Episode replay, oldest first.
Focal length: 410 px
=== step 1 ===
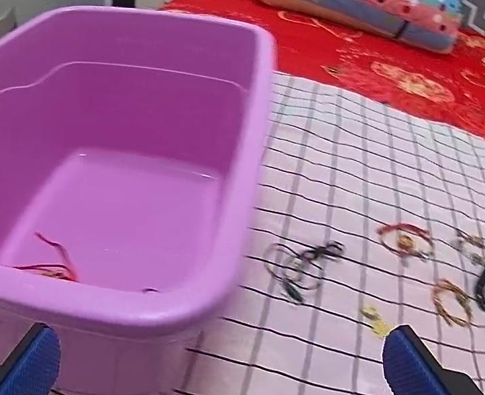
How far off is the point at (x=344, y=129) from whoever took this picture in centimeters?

approximately 63.8 centimeters

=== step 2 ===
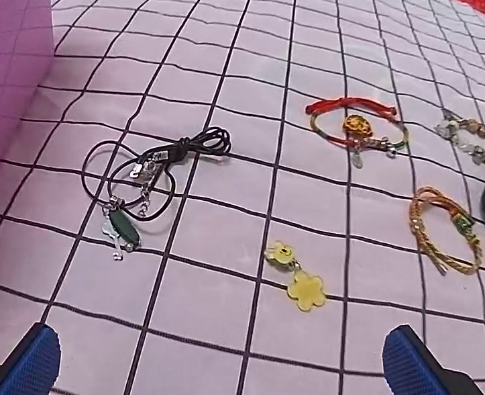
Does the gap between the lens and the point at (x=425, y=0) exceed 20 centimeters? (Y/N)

Y

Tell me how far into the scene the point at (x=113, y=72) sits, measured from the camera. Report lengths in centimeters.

approximately 28.0 centimeters

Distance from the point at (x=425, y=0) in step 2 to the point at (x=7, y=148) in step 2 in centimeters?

approximately 53.7 centimeters

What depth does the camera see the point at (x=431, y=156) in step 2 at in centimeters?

approximately 27.8 centimeters

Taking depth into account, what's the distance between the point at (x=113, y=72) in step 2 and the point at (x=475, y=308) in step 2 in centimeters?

approximately 28.6 centimeters

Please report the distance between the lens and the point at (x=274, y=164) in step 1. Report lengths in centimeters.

approximately 52.9 centimeters

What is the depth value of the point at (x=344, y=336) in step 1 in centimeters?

approximately 35.9 centimeters

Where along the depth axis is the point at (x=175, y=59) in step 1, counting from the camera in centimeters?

approximately 42.4 centimeters

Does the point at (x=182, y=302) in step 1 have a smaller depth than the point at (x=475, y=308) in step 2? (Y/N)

Y

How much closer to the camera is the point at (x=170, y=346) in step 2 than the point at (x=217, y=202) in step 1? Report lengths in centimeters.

29.1 centimeters

